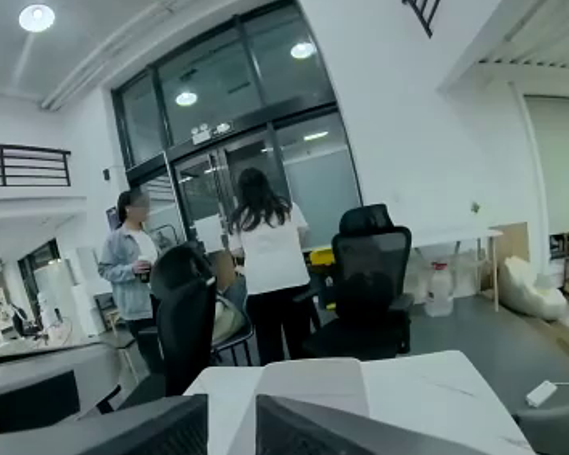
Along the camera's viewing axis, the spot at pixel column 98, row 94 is 3.41 metres out.
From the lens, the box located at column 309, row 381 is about 0.38 metres away.
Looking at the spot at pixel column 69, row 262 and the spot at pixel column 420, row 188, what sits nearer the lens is the spot at pixel column 420, row 188.
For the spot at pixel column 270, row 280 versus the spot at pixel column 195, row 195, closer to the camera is the spot at pixel column 270, row 280.
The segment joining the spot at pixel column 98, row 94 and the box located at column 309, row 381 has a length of 5.19 metres.
